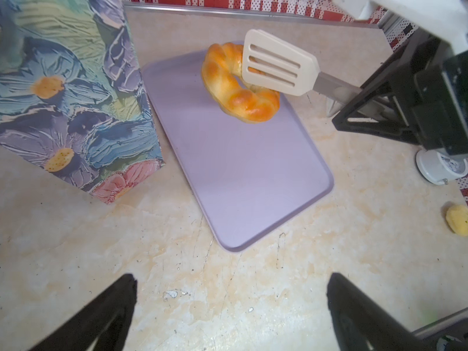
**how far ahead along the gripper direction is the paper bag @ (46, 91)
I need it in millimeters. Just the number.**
88

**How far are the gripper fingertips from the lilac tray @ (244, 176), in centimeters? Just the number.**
28.5

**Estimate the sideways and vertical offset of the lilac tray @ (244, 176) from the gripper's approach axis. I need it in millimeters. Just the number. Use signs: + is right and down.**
[28, 84]

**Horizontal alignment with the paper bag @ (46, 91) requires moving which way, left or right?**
left

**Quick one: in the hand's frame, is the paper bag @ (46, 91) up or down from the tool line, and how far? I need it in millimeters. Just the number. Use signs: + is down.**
-74

